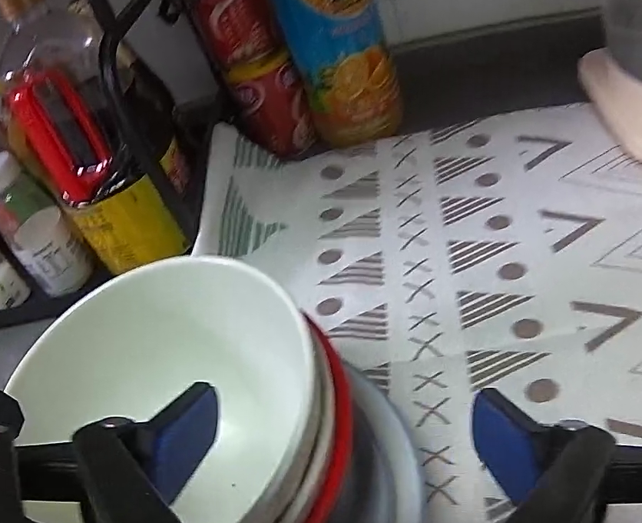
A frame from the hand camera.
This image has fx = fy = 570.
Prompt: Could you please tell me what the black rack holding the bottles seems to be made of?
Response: Apparently metal

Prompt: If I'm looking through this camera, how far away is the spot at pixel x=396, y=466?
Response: 23.8 cm

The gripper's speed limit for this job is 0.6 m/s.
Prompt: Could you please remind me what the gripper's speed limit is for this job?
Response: 0.6 m/s

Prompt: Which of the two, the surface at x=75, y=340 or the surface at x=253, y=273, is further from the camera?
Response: the surface at x=75, y=340

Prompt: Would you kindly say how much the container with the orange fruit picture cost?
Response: The photo can't tell

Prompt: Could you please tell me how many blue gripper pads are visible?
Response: There are two blue gripper pads.

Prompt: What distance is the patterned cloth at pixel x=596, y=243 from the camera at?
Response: 34.0 cm

